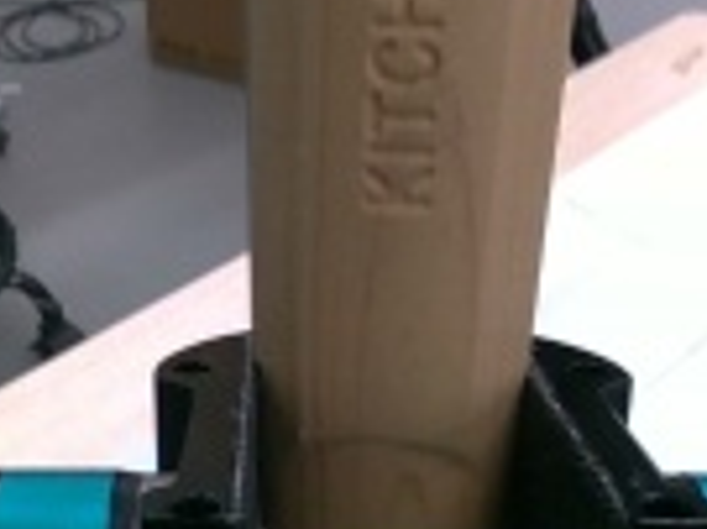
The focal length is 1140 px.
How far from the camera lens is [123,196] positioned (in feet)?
5.581

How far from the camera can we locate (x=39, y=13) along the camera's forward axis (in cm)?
213.0

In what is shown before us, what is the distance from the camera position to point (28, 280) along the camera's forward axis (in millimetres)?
1427

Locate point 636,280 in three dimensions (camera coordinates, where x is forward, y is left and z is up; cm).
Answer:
(58.8, -14.1, -0.9)

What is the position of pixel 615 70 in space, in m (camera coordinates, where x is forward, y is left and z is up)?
(0.786, -0.172, 0.127)

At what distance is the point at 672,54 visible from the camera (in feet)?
2.646

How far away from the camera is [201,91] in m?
1.939

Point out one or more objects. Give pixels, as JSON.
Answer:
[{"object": "wooden handle", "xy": [421, 144]}]

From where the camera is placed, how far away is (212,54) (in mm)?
1934

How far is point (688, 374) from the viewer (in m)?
0.535

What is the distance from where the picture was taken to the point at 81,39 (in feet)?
6.746
